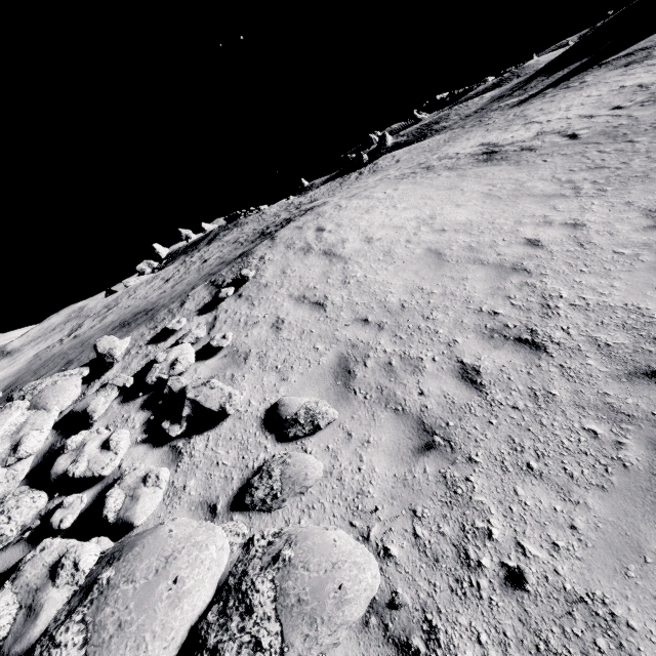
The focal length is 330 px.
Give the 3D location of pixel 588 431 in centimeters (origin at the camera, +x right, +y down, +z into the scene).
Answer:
(302, 119, 380)

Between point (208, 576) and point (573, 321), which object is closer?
point (208, 576)

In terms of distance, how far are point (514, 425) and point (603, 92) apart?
2328cm

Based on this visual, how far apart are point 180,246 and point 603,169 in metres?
58.1

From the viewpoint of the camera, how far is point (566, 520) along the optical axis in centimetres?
325

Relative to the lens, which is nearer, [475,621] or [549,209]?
[475,621]

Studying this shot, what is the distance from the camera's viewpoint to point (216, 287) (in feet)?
33.6

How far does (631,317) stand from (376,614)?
518cm

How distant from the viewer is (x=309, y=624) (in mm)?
3045

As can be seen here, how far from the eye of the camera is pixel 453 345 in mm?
5426

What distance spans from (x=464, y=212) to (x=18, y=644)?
11.7m

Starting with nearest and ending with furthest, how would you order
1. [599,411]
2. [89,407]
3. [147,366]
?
[599,411], [89,407], [147,366]

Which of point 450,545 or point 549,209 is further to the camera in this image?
point 549,209

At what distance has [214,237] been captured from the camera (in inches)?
1577

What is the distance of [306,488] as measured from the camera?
13.9 feet

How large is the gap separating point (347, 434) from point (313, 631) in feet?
7.16

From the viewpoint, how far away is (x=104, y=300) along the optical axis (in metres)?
27.9

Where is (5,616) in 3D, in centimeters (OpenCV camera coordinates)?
(-376, 337, 383)

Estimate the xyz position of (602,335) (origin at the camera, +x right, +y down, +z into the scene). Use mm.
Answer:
(3928, 110, 4699)

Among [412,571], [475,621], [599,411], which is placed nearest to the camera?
[475,621]

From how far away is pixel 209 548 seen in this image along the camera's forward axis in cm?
375

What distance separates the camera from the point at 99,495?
516 cm

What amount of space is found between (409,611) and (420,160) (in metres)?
28.3
